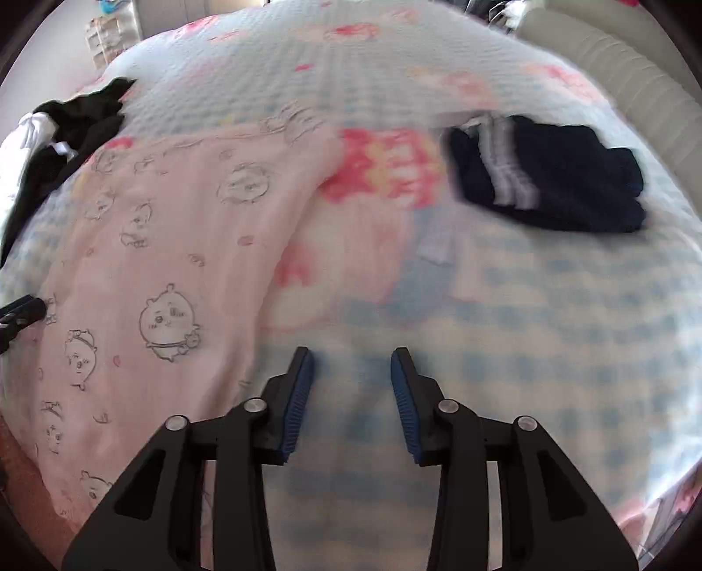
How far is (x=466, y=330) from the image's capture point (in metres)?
0.133

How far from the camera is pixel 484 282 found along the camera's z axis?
147 millimetres

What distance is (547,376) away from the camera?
12.3 centimetres

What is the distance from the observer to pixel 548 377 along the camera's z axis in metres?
0.122

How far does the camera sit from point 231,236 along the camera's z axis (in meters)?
0.138

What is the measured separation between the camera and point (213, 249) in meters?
0.134

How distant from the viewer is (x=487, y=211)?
0.173 meters

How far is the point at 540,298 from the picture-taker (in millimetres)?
144

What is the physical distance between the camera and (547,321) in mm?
138
